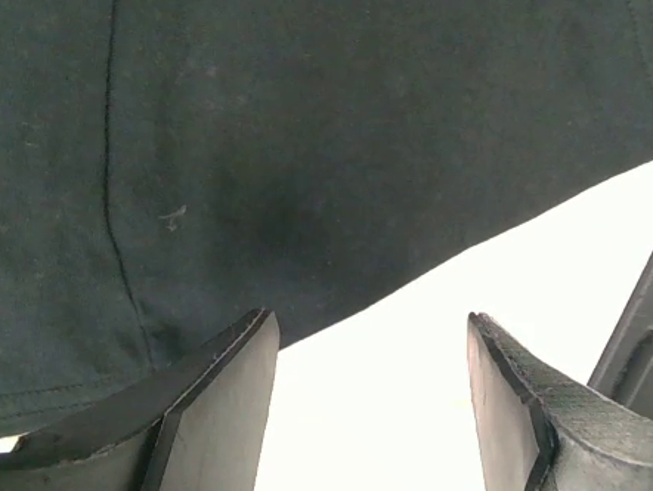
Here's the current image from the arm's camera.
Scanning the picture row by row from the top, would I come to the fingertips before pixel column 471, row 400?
yes
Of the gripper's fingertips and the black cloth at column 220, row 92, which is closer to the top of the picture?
the black cloth at column 220, row 92
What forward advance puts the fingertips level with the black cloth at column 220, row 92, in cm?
4.8
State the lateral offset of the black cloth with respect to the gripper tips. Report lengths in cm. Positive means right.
-4.0
